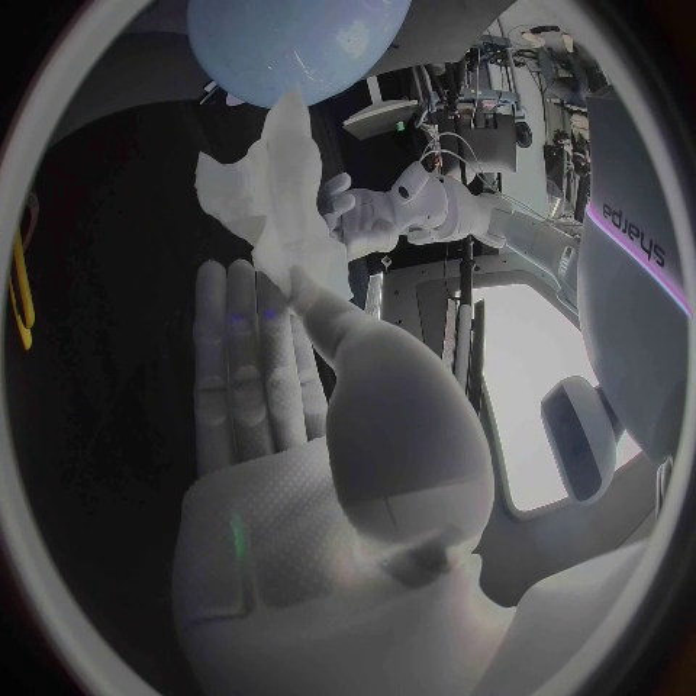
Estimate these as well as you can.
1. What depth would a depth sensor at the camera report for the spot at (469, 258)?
The spot at (469, 258) sits 0.603 m from the camera.
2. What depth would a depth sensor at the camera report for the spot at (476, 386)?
The spot at (476, 386) sits 0.466 m from the camera.
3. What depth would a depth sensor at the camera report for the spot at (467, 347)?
The spot at (467, 347) sits 0.529 m from the camera.
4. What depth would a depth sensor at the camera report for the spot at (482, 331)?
The spot at (482, 331) sits 0.507 m from the camera.
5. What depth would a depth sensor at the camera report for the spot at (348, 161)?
The spot at (348, 161) sits 2.044 m from the camera.
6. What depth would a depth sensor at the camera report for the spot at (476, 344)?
The spot at (476, 344) sits 0.509 m from the camera.
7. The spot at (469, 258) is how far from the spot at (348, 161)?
Taking depth into account, the spot at (348, 161) and the spot at (469, 258) are 2.206 m apart.
